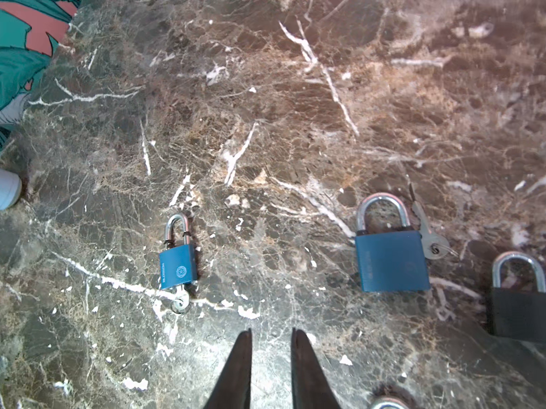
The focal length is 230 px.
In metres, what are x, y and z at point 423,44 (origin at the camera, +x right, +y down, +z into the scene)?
(0.136, -0.136, 0.216)

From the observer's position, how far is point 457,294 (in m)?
0.161

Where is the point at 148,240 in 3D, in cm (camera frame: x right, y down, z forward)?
(-14.1, 3.9, 25.7)

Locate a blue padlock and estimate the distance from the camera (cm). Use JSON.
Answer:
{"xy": [391, 261], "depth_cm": 16.4}

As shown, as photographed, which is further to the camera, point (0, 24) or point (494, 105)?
point (0, 24)

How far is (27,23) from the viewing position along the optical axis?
1.444 ft

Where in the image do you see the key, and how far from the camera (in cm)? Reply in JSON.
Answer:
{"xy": [429, 231], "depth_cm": 17.6}

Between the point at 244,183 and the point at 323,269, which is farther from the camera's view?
the point at 244,183

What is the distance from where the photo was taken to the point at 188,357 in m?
0.208

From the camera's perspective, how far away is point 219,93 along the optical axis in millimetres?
279

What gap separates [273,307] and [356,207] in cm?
10.7

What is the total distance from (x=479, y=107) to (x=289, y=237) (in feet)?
0.596

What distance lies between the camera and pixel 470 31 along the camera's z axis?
0.206 metres

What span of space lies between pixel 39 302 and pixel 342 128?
0.417 metres

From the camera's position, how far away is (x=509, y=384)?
14.1cm

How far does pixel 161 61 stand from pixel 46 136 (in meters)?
0.238

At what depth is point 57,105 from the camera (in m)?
0.390

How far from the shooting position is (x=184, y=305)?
0.702ft

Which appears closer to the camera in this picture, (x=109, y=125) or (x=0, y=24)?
(x=109, y=125)

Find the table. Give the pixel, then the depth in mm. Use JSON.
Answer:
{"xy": [298, 106], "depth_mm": 240}
